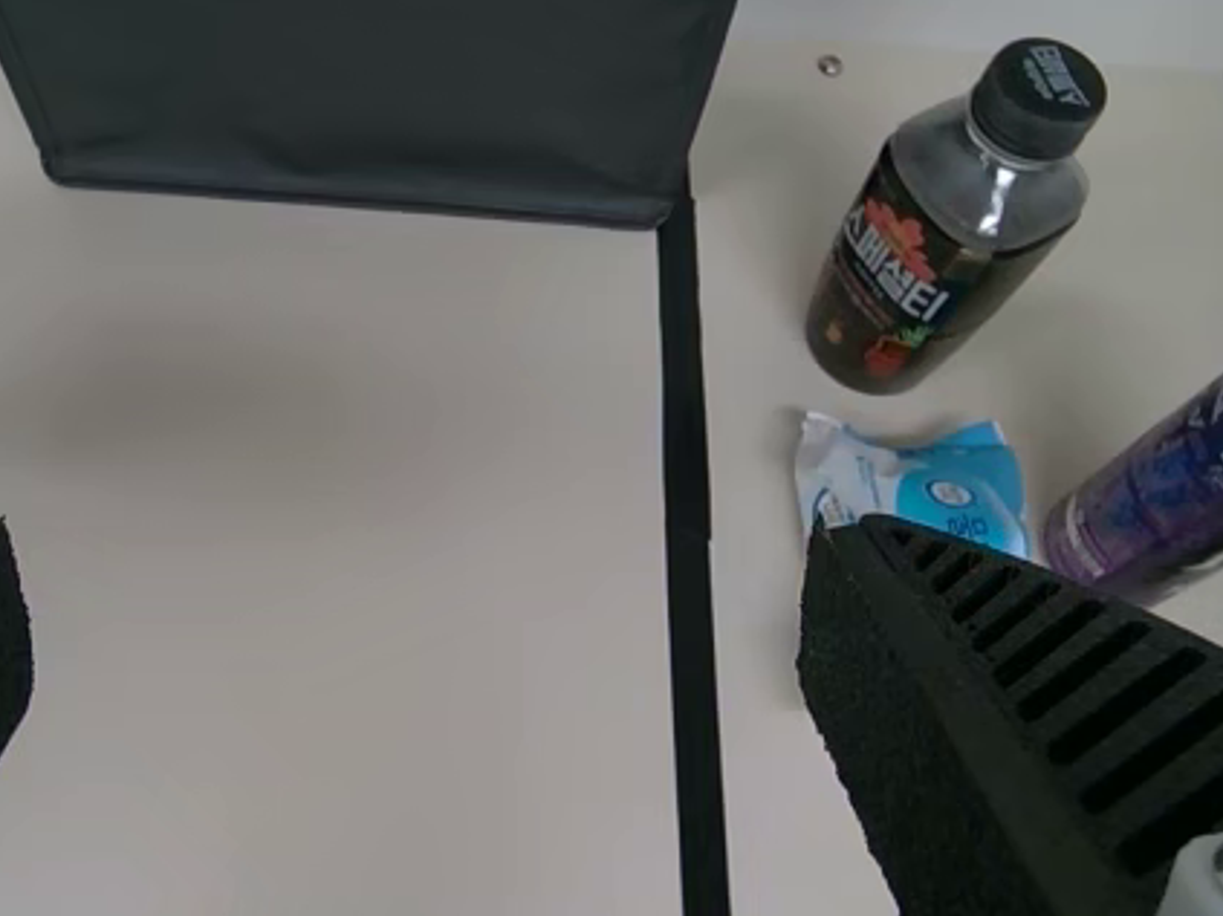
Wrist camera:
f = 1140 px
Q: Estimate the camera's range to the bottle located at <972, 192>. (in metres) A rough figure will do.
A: 0.40 m
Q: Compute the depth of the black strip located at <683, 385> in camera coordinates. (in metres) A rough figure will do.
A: 0.50 m
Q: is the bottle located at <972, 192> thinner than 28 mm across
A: No
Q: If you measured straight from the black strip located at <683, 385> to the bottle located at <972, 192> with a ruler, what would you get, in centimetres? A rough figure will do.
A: 15 cm
